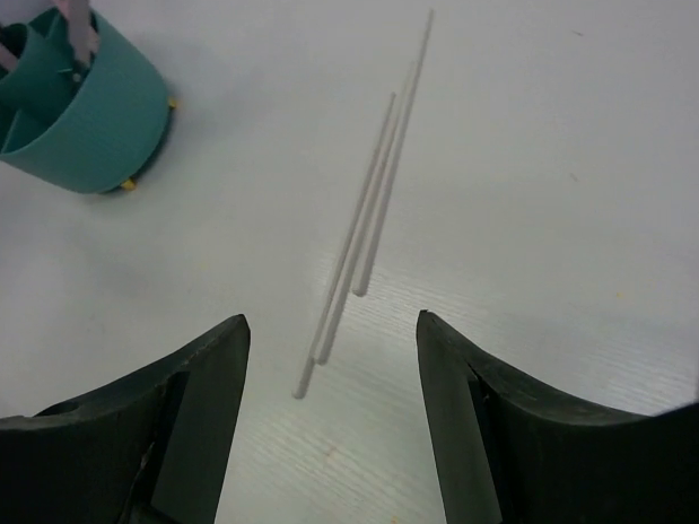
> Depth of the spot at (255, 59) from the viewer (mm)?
411 millimetres
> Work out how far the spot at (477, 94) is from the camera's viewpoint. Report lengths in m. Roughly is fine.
0.32 metres
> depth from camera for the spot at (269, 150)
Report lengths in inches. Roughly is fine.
15 inches
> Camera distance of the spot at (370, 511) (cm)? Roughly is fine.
26 centimetres
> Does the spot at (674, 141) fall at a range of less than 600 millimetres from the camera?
yes
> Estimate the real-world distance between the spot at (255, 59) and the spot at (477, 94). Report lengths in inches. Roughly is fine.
8 inches
